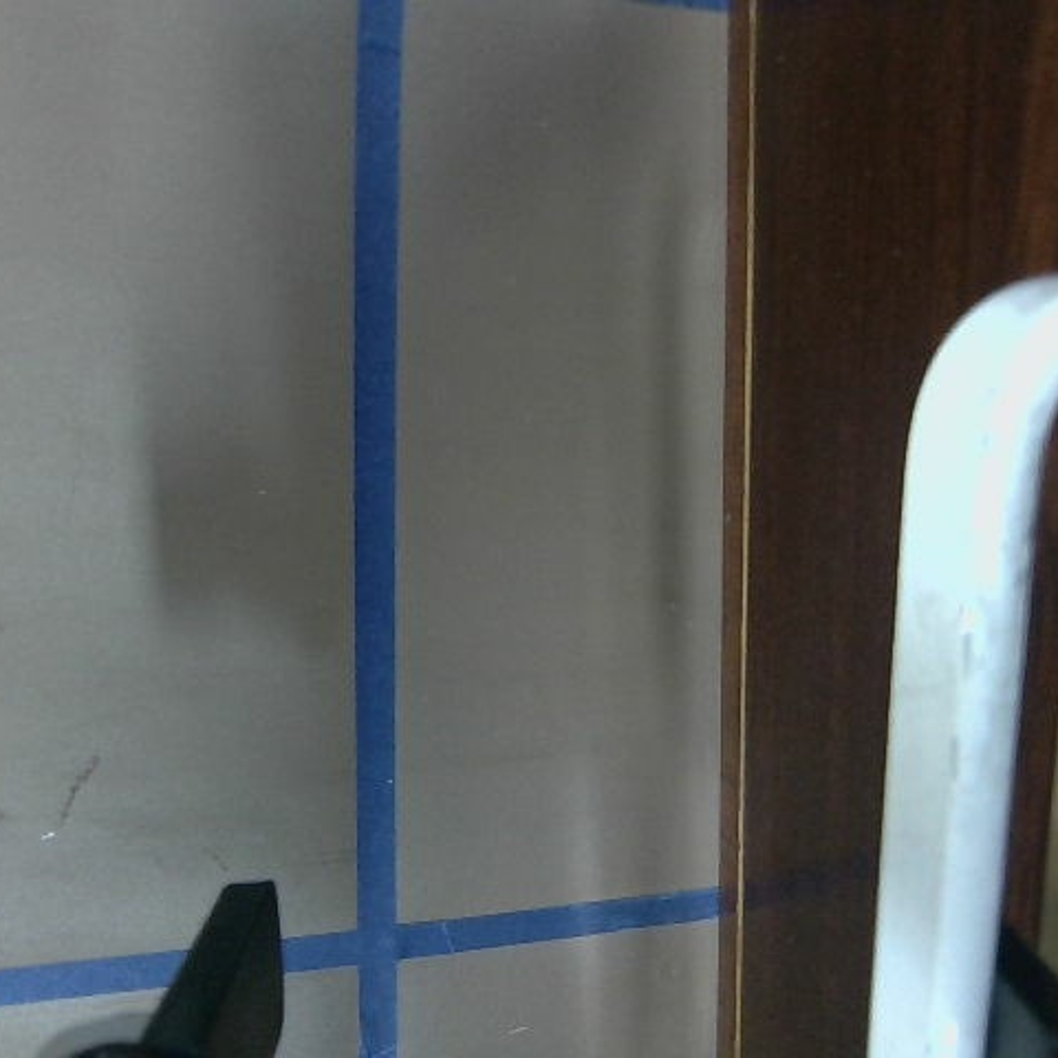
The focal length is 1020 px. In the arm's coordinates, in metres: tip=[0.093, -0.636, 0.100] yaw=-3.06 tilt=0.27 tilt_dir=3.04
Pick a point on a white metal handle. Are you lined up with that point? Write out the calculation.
White metal handle: at (999, 375)
Going straight down, the gripper lands at: (447, 695)
Offset right in the picture ≈ 0.051 m
Offset up in the picture ≈ 0.080 m
Picture right, in the arm's axes = (cos(yaw), sin(yaw)) = (cos(-3.06), sin(-3.06)) = (-0.997, -0.082)
Picture up, in the arm's axes = (-sin(yaw), cos(yaw)) = (0.082, -0.997)
Move = offset right × picture right + offset up × picture up = 0.051 × (-0.997, -0.082) + 0.080 × (0.082, -0.997) = (-0.044, -0.084) m
New position = tip + move = (0.093, -0.636) + (-0.044, -0.084) = (0.049, -0.720) m
Distance to move = √((-0.044)² + (-0.084)²) = 0.095 m
Lined up (within 0.02 m)? 0.095 ≥ 0.02, so no
